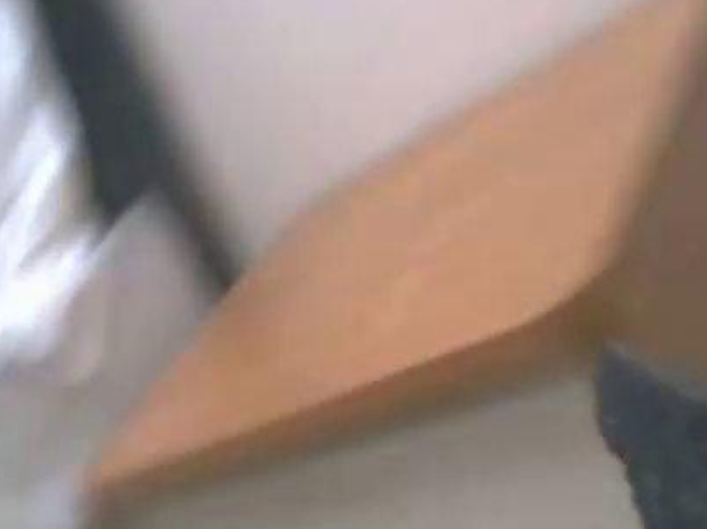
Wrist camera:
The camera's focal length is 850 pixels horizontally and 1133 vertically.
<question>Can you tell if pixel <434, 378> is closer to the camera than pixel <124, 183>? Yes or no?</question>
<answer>Yes</answer>
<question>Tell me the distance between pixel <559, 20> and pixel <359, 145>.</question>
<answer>0.190 m</answer>
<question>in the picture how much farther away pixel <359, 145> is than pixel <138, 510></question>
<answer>0.201 m</answer>
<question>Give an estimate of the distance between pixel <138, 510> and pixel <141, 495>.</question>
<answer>0.018 m</answer>
